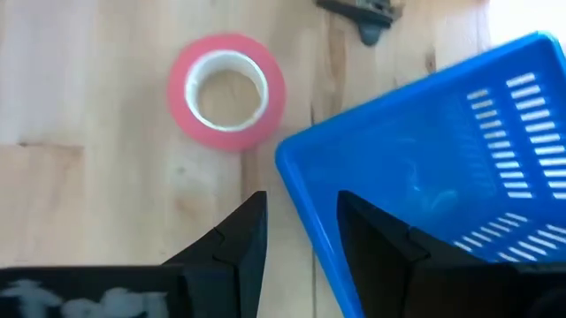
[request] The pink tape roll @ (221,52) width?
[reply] Approximately 60 mm.
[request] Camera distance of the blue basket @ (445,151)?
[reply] Approximately 192 mm.
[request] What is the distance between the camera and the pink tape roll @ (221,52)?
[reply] Approximately 152 mm.
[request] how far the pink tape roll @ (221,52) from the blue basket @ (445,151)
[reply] Approximately 155 mm.
